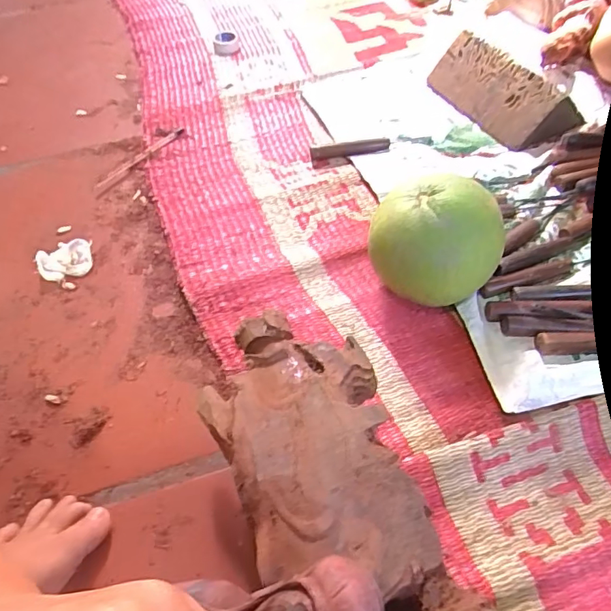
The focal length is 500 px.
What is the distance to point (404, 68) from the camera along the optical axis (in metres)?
0.802

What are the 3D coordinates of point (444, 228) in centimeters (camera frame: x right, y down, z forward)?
(12.8, -7.0, 45.3)

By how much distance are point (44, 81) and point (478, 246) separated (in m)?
0.801

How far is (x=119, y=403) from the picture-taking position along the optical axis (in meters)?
0.494

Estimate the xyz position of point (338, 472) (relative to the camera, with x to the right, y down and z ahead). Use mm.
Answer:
(24, 121, 358)

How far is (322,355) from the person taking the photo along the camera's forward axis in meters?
0.425

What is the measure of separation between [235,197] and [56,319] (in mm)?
265

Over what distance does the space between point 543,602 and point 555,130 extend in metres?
0.581

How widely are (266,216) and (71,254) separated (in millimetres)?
243

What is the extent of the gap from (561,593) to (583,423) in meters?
0.141

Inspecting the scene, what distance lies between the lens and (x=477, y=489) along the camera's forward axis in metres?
0.427

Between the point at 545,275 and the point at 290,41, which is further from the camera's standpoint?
the point at 290,41

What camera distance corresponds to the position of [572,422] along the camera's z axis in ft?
1.443

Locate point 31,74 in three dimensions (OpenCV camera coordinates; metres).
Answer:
(-0.486, -0.408, 0.876)

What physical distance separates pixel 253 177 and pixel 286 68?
26.7 cm

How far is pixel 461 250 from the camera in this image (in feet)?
1.496

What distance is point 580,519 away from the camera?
412 millimetres

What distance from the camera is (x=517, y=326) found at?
1.658 feet

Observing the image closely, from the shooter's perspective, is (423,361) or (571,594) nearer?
(571,594)

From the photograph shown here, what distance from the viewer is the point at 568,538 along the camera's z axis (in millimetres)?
403

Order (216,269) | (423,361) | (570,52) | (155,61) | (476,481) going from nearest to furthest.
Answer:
(476,481) < (423,361) < (216,269) < (570,52) < (155,61)

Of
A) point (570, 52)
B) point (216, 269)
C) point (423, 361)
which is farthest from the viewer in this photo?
point (570, 52)

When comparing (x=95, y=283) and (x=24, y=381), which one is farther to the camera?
(x=95, y=283)
